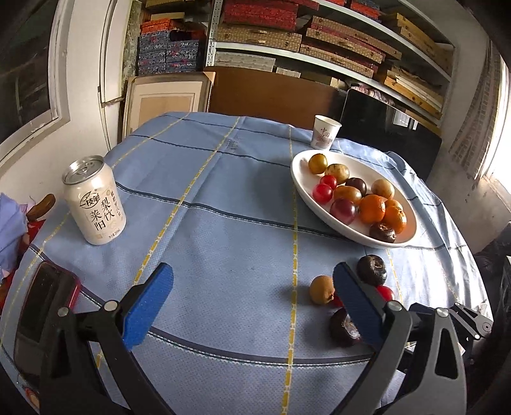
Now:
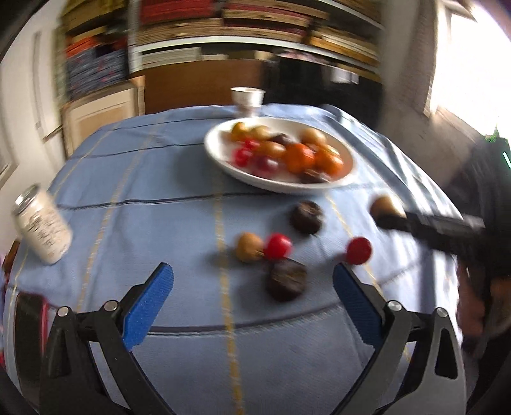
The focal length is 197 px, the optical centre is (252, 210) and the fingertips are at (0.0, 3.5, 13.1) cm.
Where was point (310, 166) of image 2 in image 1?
[381, 219]
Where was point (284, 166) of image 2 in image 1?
[358, 214]
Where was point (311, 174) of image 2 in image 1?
[381, 229]
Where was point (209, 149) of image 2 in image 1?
[294, 176]
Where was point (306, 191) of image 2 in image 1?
[374, 245]
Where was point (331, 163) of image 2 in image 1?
[398, 222]
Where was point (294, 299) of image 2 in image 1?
[353, 346]
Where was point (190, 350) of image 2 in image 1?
[248, 377]
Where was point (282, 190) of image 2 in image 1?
[355, 238]
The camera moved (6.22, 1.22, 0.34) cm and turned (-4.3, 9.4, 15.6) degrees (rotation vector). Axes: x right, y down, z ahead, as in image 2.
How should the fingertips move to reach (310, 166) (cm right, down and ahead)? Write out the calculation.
Match in image 1: (381, 219)
Lens distortion: too large to triangulate
Depth by eye: about 27.5 cm
Right of the camera: about 8.5 cm
Down from the camera: about -6.5 cm
From the fingertips = (right, down, depth) - fingertips = (8.5, -6.5, 27.5) - (0.0, 3.5, 13.1) = (8.5, -10.0, 14.4) cm
Between the fingers? no
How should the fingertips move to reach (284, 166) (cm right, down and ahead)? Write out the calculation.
Match in image 1: (358, 214)
Lens distortion: too large to triangulate
Depth by eye: about 29.5 cm
Right of the camera: about 4.9 cm
Down from the camera: about -6.7 cm
From the fingertips = (right, down, depth) - fingertips = (4.9, -6.7, 29.5) - (0.0, 3.5, 13.1) = (4.9, -10.2, 16.4) cm
Between the fingers? no
